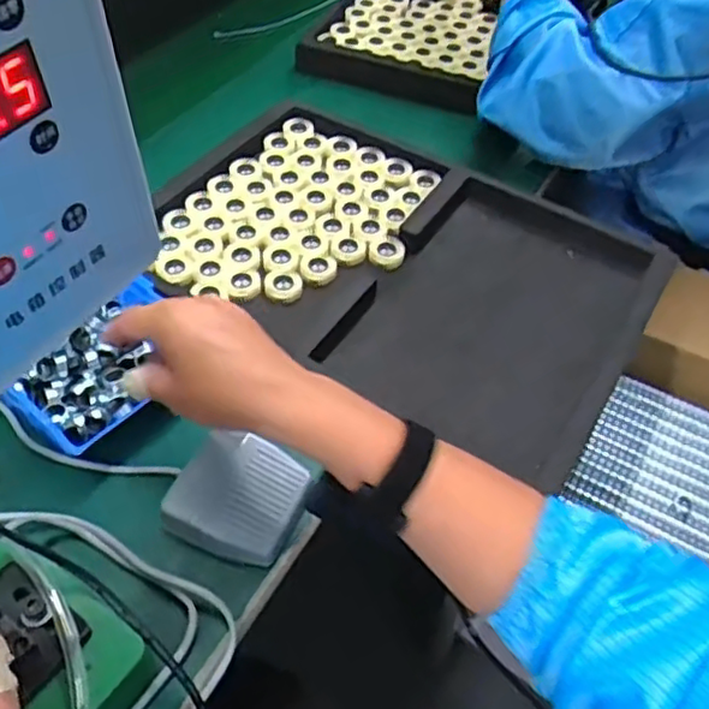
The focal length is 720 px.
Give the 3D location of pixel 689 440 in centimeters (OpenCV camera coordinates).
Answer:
(37.1, 9.5, 79.4)

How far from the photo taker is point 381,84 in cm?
83.8

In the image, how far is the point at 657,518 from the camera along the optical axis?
72.9 cm

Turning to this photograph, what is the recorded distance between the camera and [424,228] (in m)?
0.659

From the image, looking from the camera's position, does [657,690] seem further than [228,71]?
No

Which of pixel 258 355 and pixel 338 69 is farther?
pixel 338 69

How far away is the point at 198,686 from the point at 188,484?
0.413 feet

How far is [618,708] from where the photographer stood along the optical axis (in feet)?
1.097

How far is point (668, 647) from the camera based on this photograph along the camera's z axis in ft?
1.081

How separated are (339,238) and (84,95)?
45.8 cm

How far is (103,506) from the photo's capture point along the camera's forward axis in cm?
50.3

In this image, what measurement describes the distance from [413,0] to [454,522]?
80.7 cm

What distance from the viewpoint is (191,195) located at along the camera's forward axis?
2.234 ft

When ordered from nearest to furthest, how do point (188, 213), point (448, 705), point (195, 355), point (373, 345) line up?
point (195, 355) → point (373, 345) → point (188, 213) → point (448, 705)

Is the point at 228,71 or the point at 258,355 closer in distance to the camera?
the point at 258,355

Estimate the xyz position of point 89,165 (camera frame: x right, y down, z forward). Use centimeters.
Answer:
(-8.3, -5.9, 22.3)

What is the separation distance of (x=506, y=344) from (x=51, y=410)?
35.8cm

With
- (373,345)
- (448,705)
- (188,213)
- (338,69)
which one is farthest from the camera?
(448,705)

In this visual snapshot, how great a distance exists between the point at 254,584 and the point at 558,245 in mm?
418

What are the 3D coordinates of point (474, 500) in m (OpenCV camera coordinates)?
(0.066, 0.081, 0.397)

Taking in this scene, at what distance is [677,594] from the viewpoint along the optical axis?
0.349m

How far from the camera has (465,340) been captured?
1.986 ft
